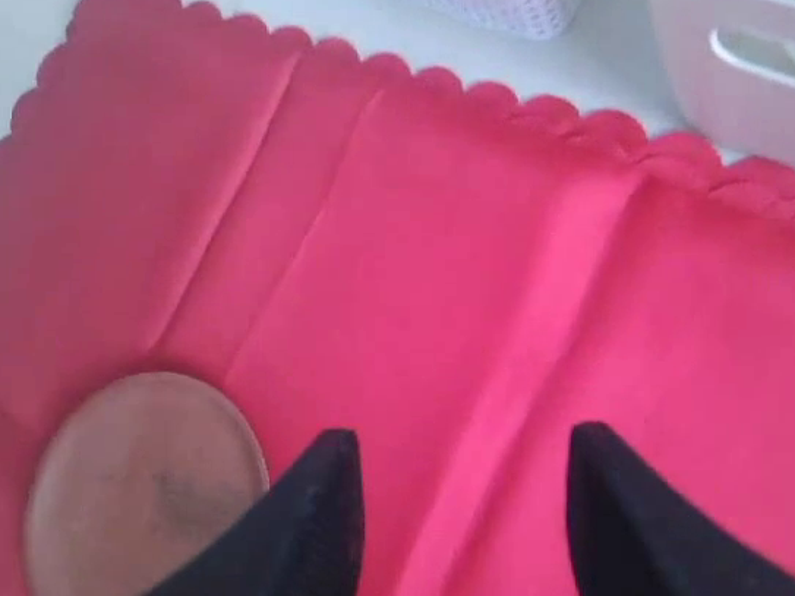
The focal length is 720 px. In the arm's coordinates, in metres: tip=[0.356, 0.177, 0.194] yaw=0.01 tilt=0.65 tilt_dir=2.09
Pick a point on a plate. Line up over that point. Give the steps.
Plate: at (133, 489)
Going straight down, the gripper lands at: (615, 448)
Error right in the picture: about -0.248 m
Error up in the picture: about -0.027 m
Picture right, in the arm's axes = (cos(yaw), sin(yaw)) = (cos(0.01), sin(0.01)) = (1.000, 0.010)
Picture up, in the arm's axes = (-sin(yaw), cos(yaw)) = (-0.010, 1.000)
Move = error right * picture right + error up * picture up = -0.248 * (1.000, 0.010) + (-0.027) * (-0.010, 1.000) = (-0.248, -0.029) m
New position = tip + move = (0.356, 0.177) + (-0.248, -0.029) = (0.108, 0.148) m
Length of the move = sqrt((-0.248)^2 + (-0.029)^2) = 0.250 m
Lined up already (within 0.02 m)? 0.250 >= 0.02, so no
